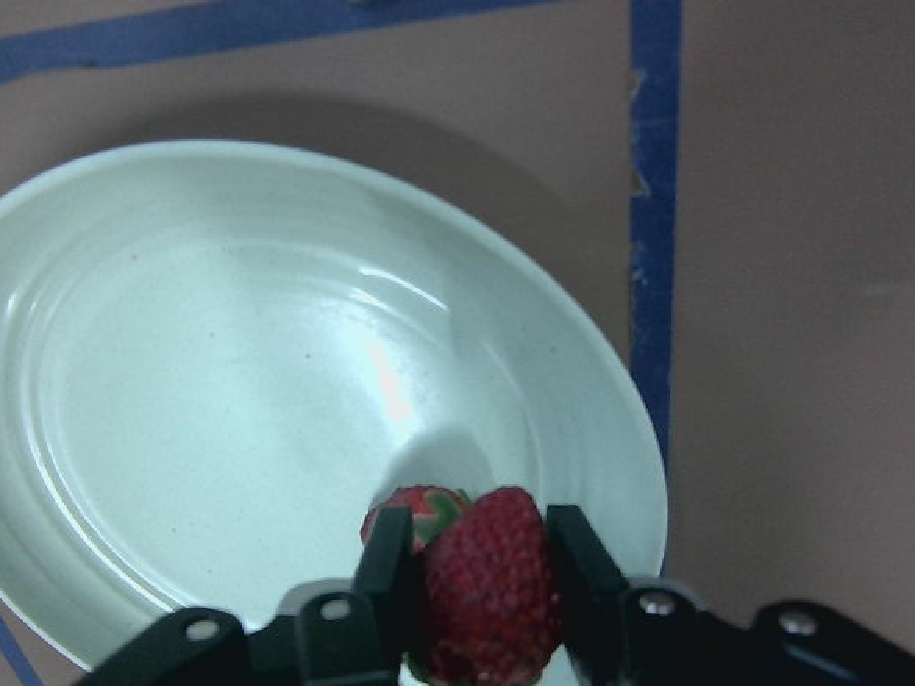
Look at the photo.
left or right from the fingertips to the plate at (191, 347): left
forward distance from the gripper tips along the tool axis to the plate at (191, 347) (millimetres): 36
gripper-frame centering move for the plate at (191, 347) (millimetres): 73 left, 38 up
